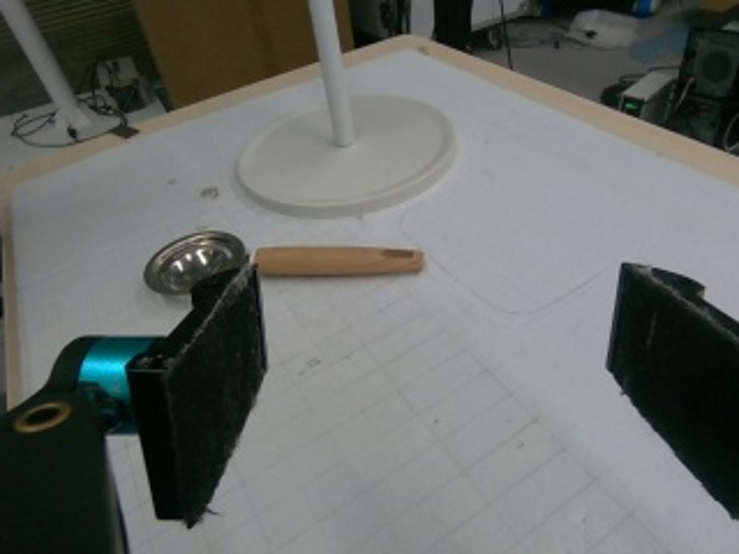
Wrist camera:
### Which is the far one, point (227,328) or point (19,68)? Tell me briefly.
Farther: point (19,68)

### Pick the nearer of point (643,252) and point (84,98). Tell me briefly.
Point (643,252) sits closer.

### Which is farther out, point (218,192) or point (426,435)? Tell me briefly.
That's point (218,192).

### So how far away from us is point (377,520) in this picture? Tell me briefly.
It's about 23.3 centimetres away.

